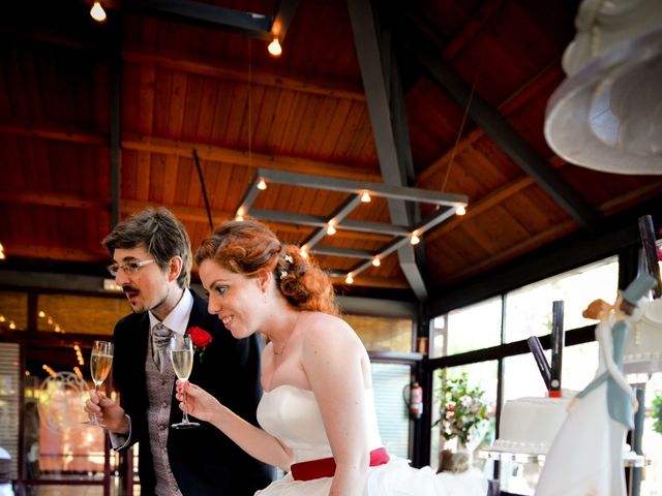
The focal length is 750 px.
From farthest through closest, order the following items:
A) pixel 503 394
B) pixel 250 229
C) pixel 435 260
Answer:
pixel 435 260 → pixel 503 394 → pixel 250 229

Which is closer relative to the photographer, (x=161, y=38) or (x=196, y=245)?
(x=161, y=38)

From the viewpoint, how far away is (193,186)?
357 inches

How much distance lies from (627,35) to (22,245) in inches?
389

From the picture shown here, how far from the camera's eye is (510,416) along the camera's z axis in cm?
205

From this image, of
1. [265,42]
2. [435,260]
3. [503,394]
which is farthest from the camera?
[435,260]

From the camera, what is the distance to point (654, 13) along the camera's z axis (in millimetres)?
771

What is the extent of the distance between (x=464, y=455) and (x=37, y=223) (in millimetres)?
8676

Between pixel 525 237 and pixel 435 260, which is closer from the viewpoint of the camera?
pixel 525 237

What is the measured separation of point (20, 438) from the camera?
29.9 ft

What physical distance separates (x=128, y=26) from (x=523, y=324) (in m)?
5.33

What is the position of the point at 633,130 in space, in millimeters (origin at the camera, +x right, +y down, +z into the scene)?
(405, -157, 1002)

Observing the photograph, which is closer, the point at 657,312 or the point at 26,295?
the point at 657,312

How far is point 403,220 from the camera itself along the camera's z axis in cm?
782

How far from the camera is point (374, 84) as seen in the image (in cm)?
650

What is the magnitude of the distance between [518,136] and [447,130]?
4.30ft

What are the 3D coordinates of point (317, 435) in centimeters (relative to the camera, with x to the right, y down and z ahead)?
(-3, 47, 187)

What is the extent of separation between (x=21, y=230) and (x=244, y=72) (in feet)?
13.1

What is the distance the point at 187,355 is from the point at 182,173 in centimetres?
699

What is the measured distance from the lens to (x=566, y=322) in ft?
24.2

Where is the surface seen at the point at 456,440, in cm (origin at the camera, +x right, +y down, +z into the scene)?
(154, 236, 916)

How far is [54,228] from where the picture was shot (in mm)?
9609

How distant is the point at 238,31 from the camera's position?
5.32 m
